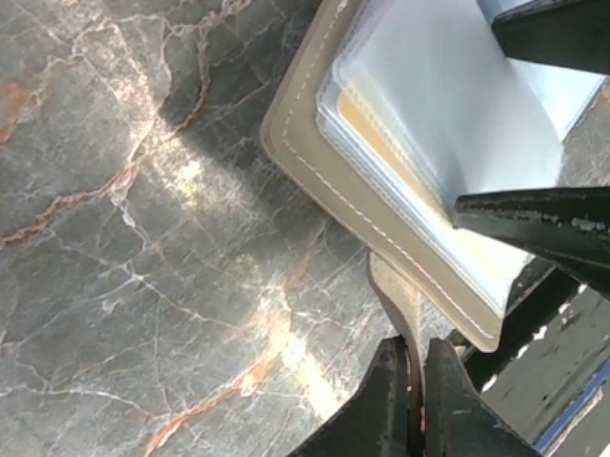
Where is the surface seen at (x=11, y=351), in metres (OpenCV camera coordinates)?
(-0.061, 0.027, 0.148)

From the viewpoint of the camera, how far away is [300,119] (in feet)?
0.452

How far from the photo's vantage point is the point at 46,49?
0.451 ft

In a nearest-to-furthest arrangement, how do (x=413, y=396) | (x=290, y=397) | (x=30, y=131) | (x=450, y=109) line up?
(x=413, y=396)
(x=30, y=131)
(x=450, y=109)
(x=290, y=397)

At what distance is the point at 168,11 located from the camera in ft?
0.482

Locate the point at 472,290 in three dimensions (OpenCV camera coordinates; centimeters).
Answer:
(4.8, 1.8, 17.7)

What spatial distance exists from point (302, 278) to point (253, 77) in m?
0.056

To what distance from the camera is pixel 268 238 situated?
0.174 metres

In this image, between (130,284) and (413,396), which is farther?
(130,284)

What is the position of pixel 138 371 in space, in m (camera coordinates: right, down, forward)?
(-0.040, 0.035, 0.164)

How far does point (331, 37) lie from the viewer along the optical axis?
0.478 feet

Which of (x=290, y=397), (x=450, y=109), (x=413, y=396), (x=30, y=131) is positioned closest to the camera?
(x=413, y=396)

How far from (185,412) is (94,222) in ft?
0.187

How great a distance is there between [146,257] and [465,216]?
0.078 m

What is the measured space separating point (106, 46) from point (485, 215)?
0.298ft

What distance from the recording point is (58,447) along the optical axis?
0.159 metres

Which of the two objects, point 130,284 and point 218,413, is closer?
point 130,284

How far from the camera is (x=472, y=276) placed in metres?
0.177

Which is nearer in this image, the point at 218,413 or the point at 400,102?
the point at 400,102

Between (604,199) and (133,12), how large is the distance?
0.350 feet

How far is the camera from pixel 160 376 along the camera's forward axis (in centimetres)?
16.8

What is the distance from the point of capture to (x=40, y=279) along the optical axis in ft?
0.483

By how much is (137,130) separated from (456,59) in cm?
8.2
